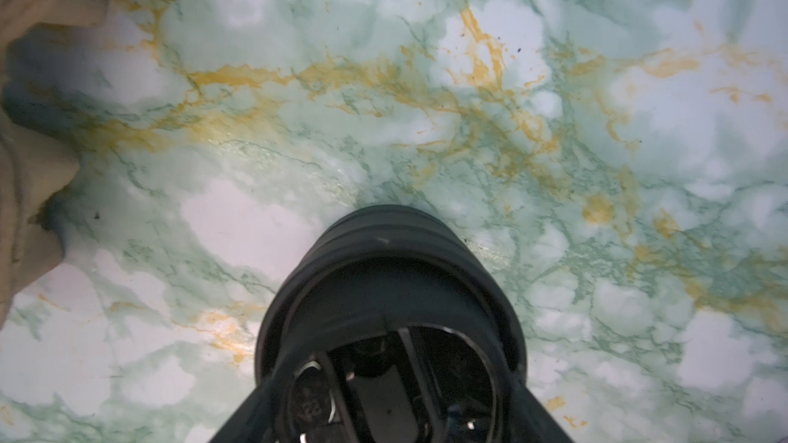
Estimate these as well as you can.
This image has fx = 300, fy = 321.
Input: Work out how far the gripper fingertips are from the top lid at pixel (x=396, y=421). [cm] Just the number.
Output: 1.5
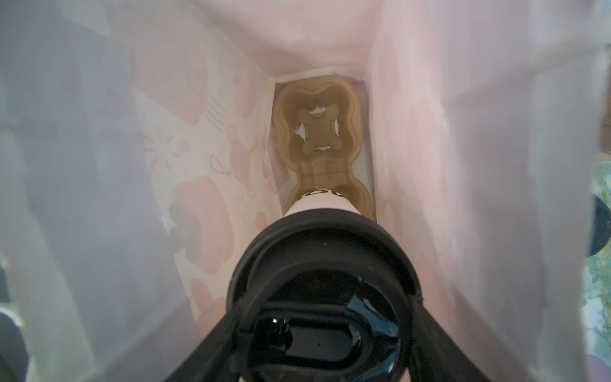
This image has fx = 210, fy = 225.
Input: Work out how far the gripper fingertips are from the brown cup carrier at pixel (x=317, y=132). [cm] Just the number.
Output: 23.5
